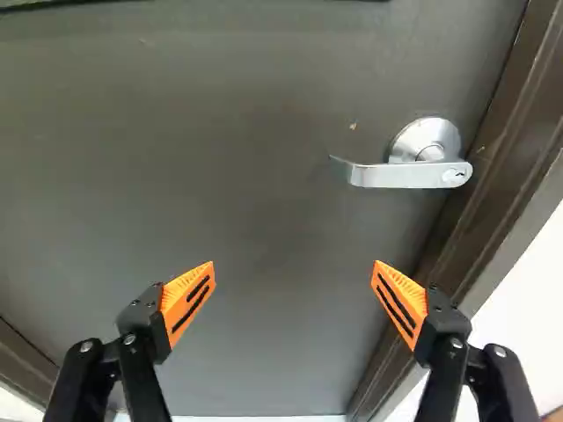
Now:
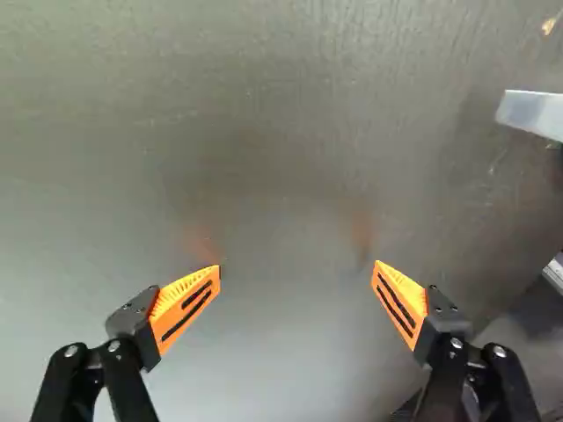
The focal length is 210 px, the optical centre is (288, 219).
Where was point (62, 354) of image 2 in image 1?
on the gripper
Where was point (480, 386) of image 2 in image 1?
on the gripper
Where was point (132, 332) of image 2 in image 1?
on the gripper
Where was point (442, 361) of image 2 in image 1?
on the gripper
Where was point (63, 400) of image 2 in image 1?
on the gripper
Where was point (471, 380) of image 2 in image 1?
on the gripper
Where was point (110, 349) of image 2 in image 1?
on the gripper
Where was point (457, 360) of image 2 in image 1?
on the gripper
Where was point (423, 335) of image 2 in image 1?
on the gripper
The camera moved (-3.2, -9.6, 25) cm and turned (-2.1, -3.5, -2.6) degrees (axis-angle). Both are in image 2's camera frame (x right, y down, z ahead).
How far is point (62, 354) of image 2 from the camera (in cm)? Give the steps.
Match in image 1: it moves with the camera, so can't triangulate
Estimated depth ~ 8.9 cm
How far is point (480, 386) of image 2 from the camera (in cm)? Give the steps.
Match in image 1: it moves with the camera, so can't triangulate
Estimated depth ~ 9.7 cm
